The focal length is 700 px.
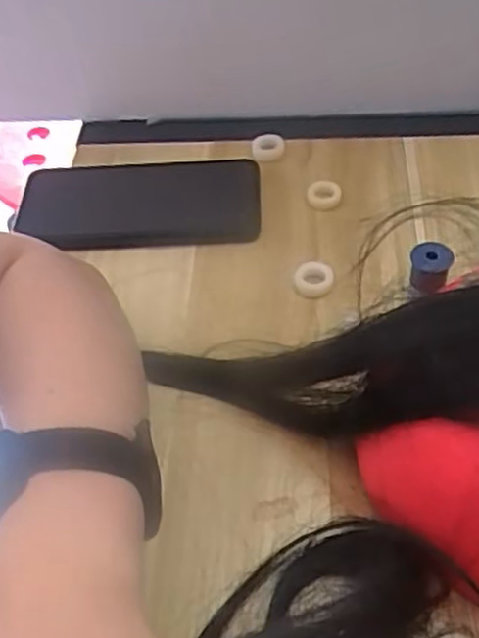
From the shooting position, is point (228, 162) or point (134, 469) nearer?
point (134, 469)

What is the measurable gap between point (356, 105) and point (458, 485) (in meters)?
0.343

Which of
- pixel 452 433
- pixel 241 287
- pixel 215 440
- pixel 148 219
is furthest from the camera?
pixel 148 219

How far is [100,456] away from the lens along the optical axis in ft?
0.842

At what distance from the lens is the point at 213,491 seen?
35.1 centimetres

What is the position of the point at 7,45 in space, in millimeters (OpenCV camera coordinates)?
(-153, -180, 483)

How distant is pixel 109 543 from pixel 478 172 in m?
0.378

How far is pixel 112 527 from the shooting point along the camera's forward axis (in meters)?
0.232

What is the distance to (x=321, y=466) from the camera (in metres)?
0.349

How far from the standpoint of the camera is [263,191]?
1.612 feet

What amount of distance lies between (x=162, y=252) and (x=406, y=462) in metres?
0.240

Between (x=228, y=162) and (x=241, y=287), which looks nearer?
(x=241, y=287)

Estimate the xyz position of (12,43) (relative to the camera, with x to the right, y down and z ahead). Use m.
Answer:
(-0.149, -0.181, 0.481)

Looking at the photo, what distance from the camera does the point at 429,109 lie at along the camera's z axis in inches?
20.70

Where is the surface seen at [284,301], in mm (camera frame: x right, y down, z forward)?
(27, -10, 425)

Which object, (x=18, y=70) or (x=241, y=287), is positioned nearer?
(x=241, y=287)

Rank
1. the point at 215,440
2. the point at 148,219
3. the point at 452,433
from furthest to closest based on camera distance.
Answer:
the point at 148,219 > the point at 215,440 > the point at 452,433

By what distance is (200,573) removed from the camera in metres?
0.320

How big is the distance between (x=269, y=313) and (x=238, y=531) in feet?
0.454

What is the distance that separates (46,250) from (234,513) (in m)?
0.161

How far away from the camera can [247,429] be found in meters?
0.369

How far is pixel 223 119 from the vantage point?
55.0 cm

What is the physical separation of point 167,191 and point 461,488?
319mm
